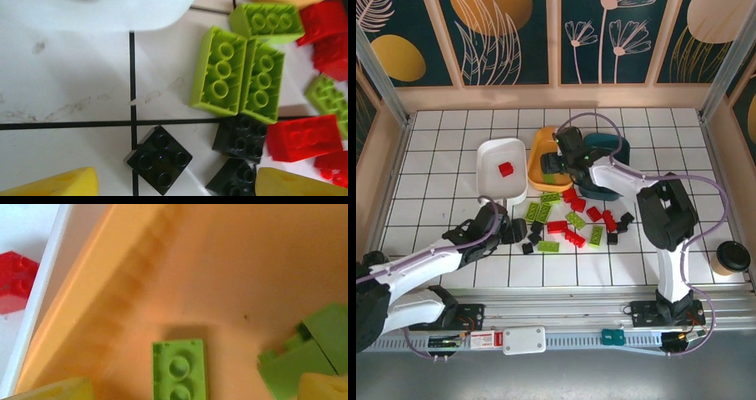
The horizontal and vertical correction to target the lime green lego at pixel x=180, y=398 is 0.6 cm to the left and 6.3 cm down.
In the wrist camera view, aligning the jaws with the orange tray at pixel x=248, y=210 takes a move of 3.9 cm to the right and 2.5 cm up.
